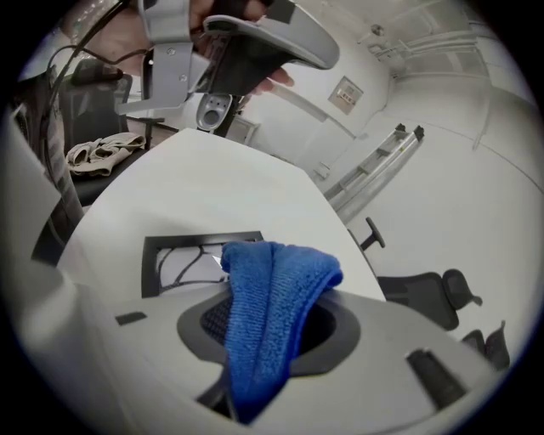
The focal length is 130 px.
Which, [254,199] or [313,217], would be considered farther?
[313,217]

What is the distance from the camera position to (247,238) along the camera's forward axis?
18.5 cm

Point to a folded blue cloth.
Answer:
(276, 289)

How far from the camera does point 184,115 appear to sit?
65.81 inches

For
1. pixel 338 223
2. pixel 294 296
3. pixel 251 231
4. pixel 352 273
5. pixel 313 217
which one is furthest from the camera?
pixel 338 223

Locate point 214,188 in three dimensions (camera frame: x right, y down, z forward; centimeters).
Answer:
(-11.6, -5.3, 24.5)

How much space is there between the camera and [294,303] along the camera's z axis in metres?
0.061

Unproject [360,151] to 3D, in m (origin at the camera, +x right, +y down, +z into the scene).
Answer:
(1.556, -1.101, 1.848)

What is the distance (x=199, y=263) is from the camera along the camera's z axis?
0.131 meters

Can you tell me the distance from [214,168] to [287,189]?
0.727ft

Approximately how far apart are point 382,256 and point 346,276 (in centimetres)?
136.5

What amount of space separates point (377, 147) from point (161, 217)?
7.467 ft

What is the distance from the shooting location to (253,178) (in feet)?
1.138

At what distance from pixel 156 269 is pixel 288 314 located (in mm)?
136

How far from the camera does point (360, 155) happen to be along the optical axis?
1827 mm

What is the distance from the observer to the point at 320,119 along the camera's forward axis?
193.7cm

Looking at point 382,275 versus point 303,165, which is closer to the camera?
point 382,275

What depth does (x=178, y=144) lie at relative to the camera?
0.298 metres

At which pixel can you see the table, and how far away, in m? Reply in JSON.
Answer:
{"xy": [221, 191], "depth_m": 0.248}
